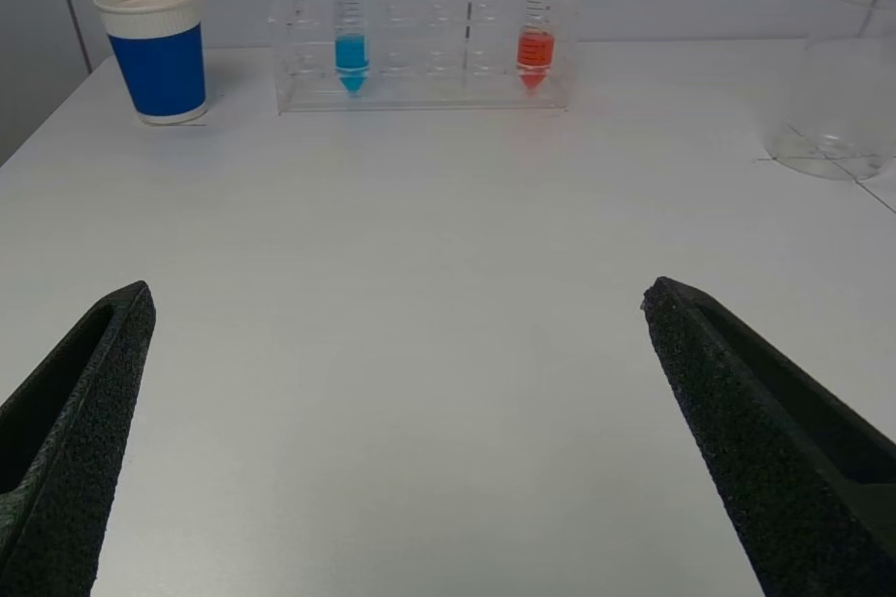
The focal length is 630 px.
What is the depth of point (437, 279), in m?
0.344
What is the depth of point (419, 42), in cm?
54.7
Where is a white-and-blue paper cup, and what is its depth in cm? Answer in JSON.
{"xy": [150, 10], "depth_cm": 44.4}
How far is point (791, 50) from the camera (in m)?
0.609
